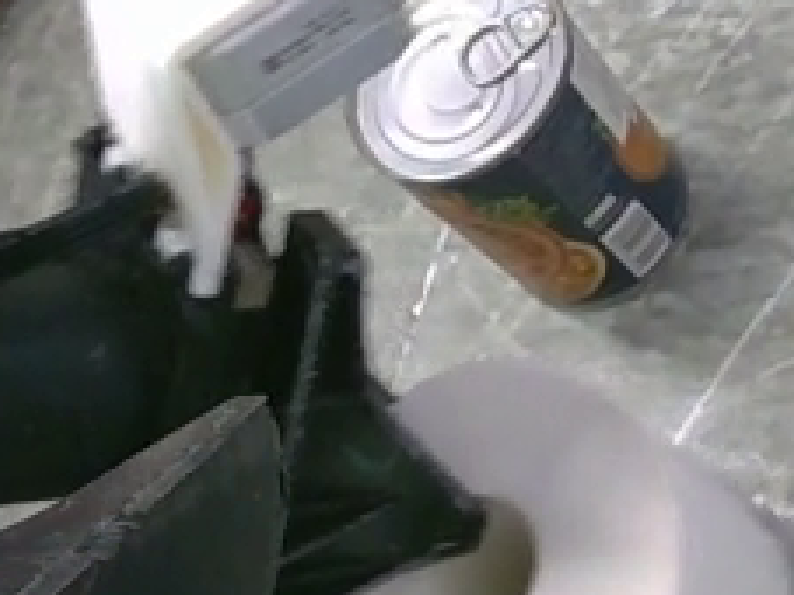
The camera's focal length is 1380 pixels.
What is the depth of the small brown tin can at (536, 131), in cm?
41.3
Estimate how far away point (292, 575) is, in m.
0.317
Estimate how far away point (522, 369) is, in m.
0.368
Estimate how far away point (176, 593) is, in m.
0.114
